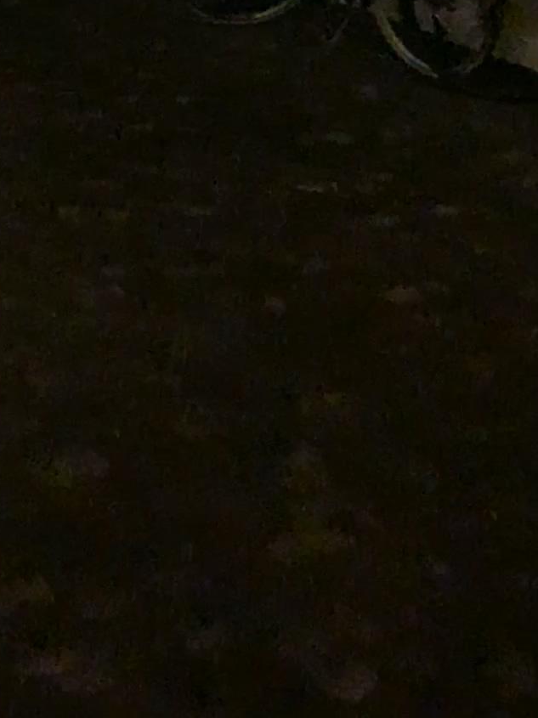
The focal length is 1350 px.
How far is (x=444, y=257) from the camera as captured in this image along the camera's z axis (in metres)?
3.44

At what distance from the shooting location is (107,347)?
291cm

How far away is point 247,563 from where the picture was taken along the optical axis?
88.1 inches

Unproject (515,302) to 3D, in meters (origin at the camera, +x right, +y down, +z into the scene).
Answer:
(0.58, -0.13, 3.21)

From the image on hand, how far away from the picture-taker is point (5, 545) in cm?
225

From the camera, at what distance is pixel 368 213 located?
12.1ft

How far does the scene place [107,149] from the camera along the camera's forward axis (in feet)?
13.6

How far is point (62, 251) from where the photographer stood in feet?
11.1

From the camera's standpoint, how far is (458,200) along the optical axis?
3.83 metres

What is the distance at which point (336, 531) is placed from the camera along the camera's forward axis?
2.33 metres

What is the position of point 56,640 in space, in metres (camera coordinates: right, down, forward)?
(-0.31, 0.41, 2.05)
